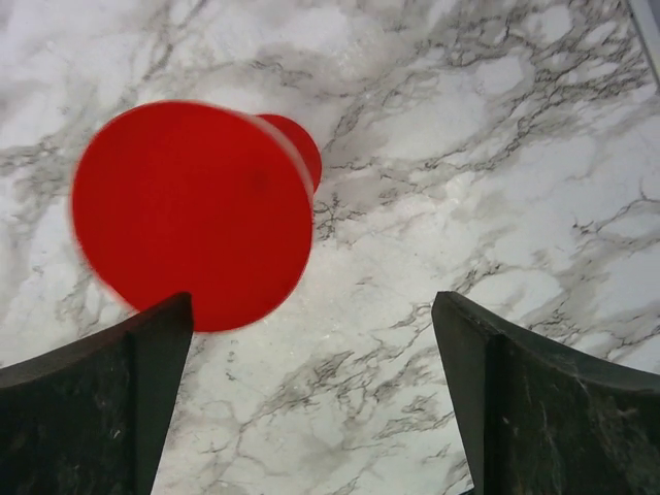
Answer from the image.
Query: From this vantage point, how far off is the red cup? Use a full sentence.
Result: From the viewpoint of this photo, the red cup is 14.0 cm away.
